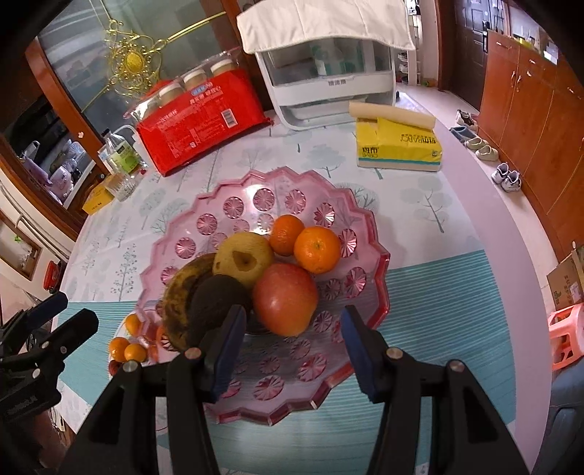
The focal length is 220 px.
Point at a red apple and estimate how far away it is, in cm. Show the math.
Location: (285, 300)
Edge pixels: (269, 331), (299, 266)
Span in the image = sqrt((299 - 269)^2 + (331 - 266)^2) = 72 px
Actual span: about 6.5 cm
Distance from the camera = focal length * actual span / span in the image = 220 * 6.5 / 72 = 19.9 cm
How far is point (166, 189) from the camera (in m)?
0.445
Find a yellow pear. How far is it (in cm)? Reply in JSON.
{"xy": [243, 261], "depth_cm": 22.7}
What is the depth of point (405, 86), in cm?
195.9
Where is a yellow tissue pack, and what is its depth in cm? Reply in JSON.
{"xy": [400, 146], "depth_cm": 26.9}
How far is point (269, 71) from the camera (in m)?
0.297
